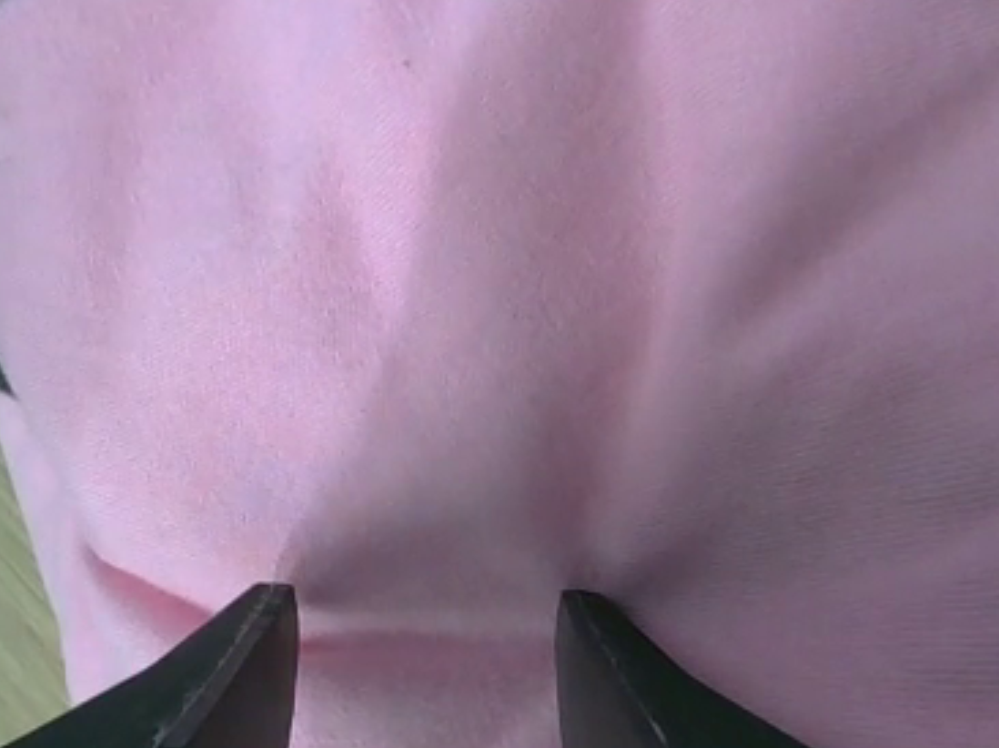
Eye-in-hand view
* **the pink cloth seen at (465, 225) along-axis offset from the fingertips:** 2.2 cm.
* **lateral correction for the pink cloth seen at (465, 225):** 0.6 cm to the right.
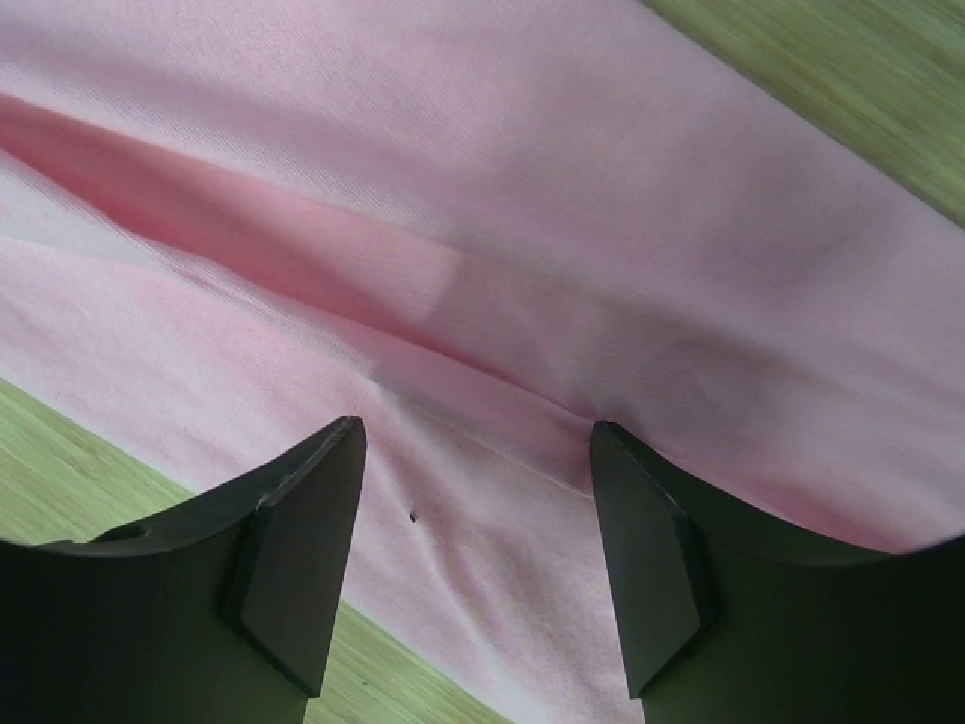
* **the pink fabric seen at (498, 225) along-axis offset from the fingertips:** 3.7 cm.
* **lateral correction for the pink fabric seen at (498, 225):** 0.6 cm to the right.
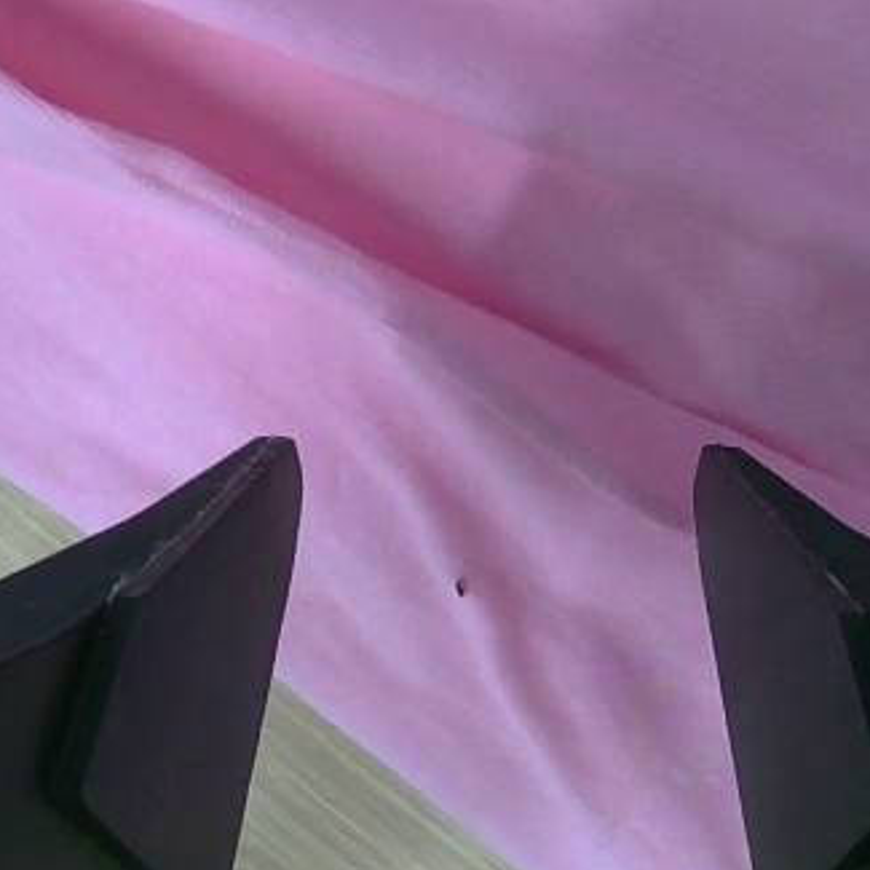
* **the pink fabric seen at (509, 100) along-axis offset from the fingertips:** 5.6 cm.
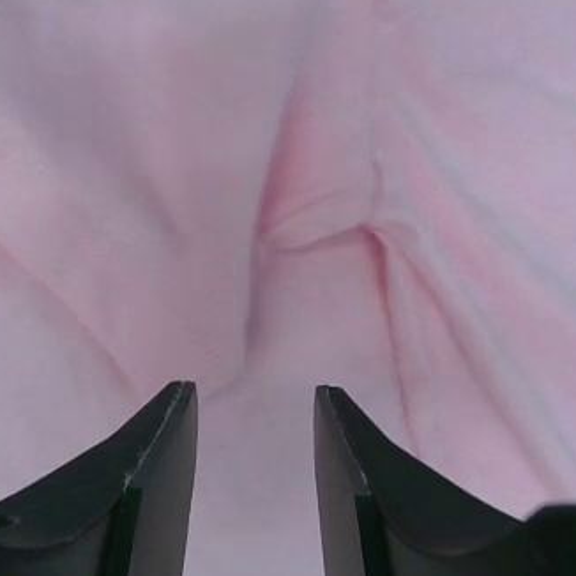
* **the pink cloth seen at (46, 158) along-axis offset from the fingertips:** 7.6 cm.
